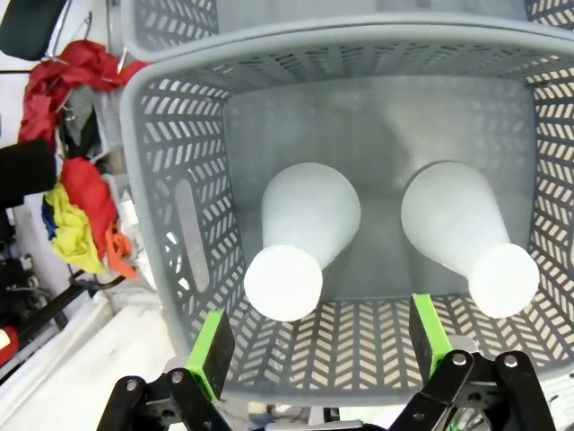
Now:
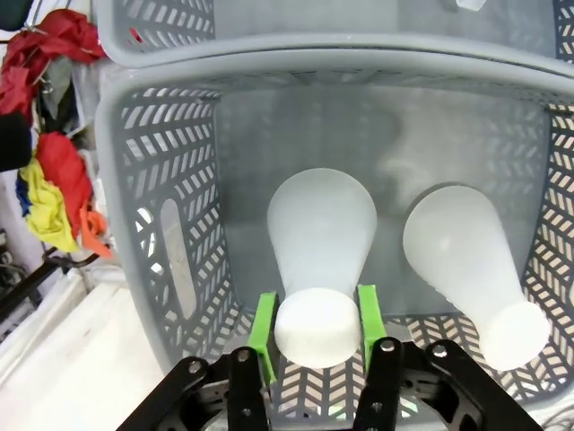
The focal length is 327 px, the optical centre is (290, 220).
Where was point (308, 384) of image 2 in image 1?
[315, 359]
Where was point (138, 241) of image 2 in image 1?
[155, 208]
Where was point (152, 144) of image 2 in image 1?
[168, 130]
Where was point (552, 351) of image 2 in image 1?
[562, 320]
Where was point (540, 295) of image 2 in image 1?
[544, 267]
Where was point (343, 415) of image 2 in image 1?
[350, 386]
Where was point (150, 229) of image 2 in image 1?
[166, 200]
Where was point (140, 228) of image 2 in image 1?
[157, 198]
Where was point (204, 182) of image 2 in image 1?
[216, 172]
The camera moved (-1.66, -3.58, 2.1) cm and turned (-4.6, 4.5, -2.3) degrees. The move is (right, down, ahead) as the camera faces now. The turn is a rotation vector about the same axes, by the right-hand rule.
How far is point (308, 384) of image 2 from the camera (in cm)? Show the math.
Match in image 1: (315, 359)
Lens distortion: too large to triangulate
Estimated depth ≈ 22.7 cm
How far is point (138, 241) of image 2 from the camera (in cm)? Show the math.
Match in image 1: (155, 208)
Lens distortion: too large to triangulate
Estimated depth ≈ 15.6 cm
